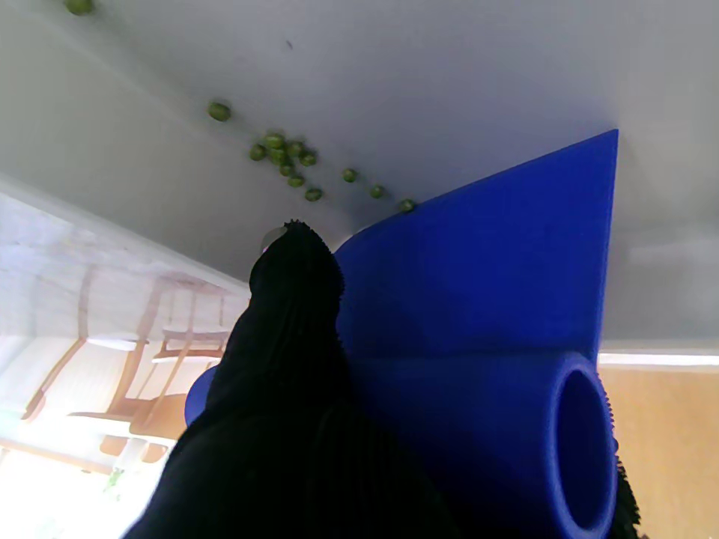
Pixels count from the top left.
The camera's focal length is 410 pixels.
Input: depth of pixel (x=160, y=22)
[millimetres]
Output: 105 millimetres.
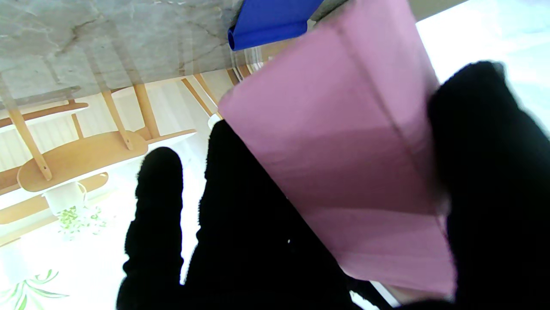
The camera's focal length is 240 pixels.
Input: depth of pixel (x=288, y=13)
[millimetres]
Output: 290 millimetres.
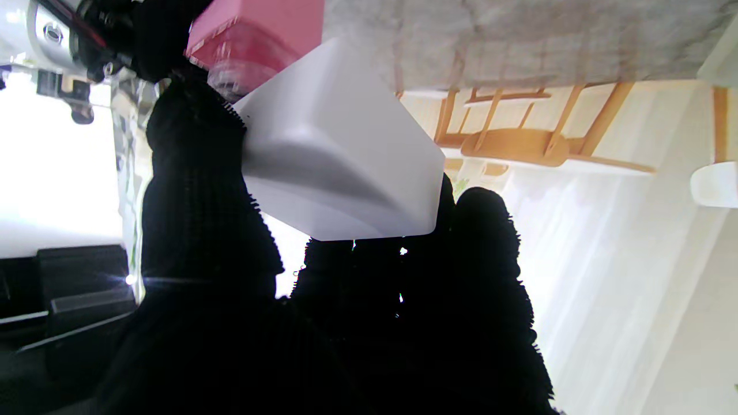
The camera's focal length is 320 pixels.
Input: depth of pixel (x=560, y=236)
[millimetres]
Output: 394 millimetres.
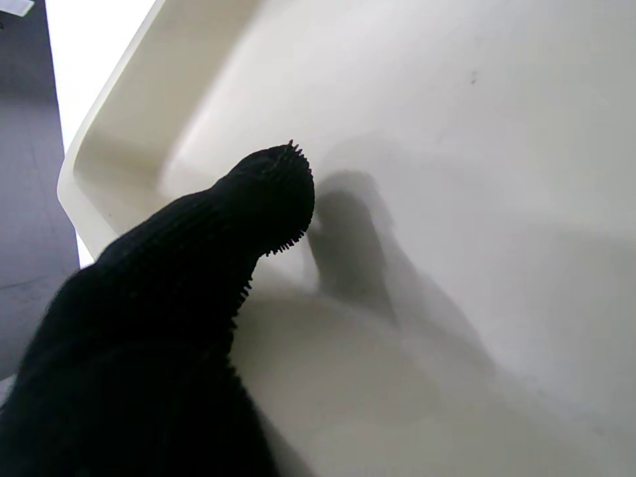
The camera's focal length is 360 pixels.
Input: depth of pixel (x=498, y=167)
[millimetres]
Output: 96 millimetres.
